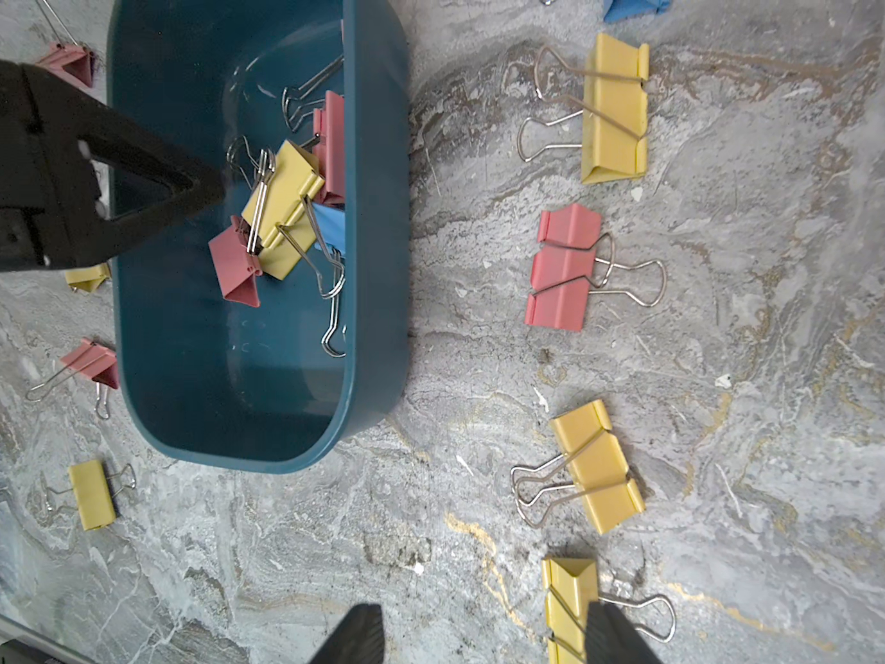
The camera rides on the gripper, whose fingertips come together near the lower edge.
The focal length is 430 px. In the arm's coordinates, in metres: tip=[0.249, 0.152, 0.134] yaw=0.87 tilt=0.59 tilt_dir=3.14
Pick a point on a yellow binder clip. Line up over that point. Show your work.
Yellow binder clip: at (591, 456)
Where the gripper would land: (581, 498)
Gap right in the picture ≈ 0.003 m
Gap up in the picture ≈ 0.017 m
Picture right, in the arm's axes = (cos(yaw), sin(yaw)) = (cos(0.87), sin(0.87)) = (0.645, 0.764)
Picture up, in the arm's axes = (-sin(yaw), cos(yaw)) = (-0.764, 0.645)
Move = gap right × picture right + gap up × picture up = 0.003 × (0.645, 0.764) + 0.017 × (-0.764, 0.645) = (-0.011, 0.013) m
Target = tip + move = (0.249, 0.152) + (-0.011, 0.013) = (0.238, 0.165) m
Length of the move = √((-0.011)² + 0.013²) = 0.017 m
Lined up already (within 0.02 m)? 0.017 < 0.02, so yes
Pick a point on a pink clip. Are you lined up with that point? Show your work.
Pink clip: at (236, 266)
Where the gripper would land: (581, 498)
Gap right in the picture ≈ -0.210 m
Gap up in the picture ≈ 0.109 m
Picture right, in the arm's axes = (cos(yaw), sin(yaw)) = (cos(0.87), sin(0.87)) = (0.645, 0.764)
Picture up, in the arm's axes = (-sin(yaw), cos(yaw)) = (-0.764, 0.645)
Move = gap right × picture right + gap up × picture up = -0.210 × (0.645, 0.764) + 0.109 × (-0.764, 0.645) = (-0.219, -0.090) m
Target = tip + move = (0.249, 0.152) + (-0.219, -0.090) = (0.030, 0.062) m
Length of the move = √((-0.219)² + (-0.090)²) = 0.237 m
Lined up (within 0.02 m)? 0.237 ≥ 0.02, so no
